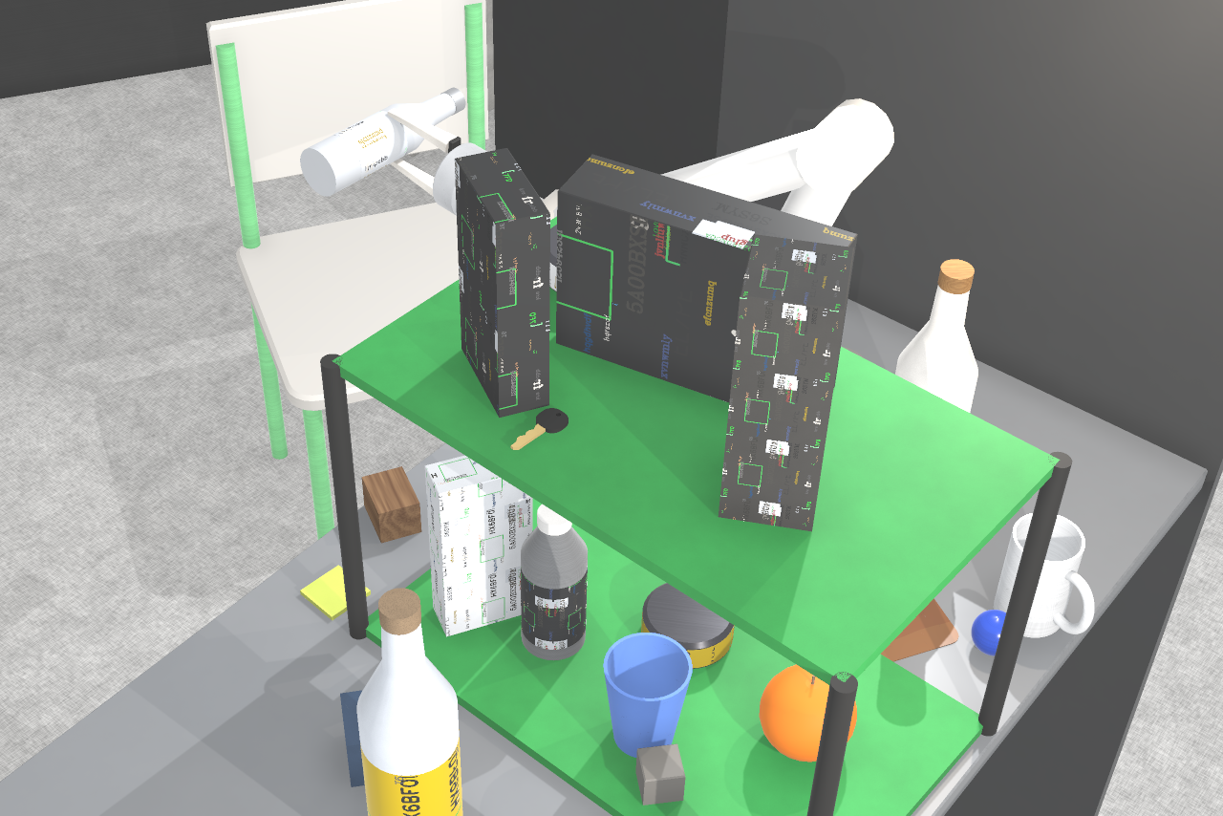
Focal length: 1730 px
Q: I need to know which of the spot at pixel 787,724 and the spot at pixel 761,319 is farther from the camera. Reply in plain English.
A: Ranking the spot at pixel 787,724 and the spot at pixel 761,319 by depth, the farther comes out as the spot at pixel 787,724.
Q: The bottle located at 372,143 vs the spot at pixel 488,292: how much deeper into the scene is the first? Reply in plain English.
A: The bottle located at 372,143 sits deeper in the scene than the spot at pixel 488,292, by 0.73 m.
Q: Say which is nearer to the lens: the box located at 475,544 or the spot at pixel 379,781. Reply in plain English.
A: Comparing the box located at 475,544 with the spot at pixel 379,781, the nearer to the camera is the spot at pixel 379,781.
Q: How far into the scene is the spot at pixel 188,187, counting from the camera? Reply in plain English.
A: The distance from the camera to the spot at pixel 188,187 comes out to 3.68 m.
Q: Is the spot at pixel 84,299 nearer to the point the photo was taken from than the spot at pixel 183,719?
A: no
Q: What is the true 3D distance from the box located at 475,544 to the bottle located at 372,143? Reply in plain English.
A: As the crow flies, the box located at 475,544 to the bottle located at 372,143 is 0.66 m.
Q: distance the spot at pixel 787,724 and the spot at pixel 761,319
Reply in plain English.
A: The distance separating the spot at pixel 787,724 and the spot at pixel 761,319 is roughly 0.45 m.
